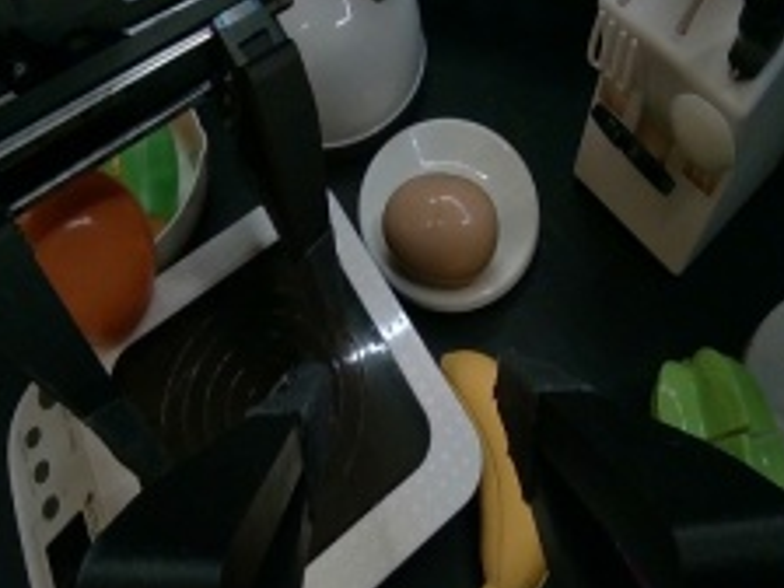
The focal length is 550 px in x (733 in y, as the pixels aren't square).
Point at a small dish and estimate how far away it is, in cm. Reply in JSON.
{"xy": [516, 215], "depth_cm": 27.4}
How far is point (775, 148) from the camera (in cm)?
25.0
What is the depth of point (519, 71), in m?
0.321
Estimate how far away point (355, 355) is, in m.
0.234
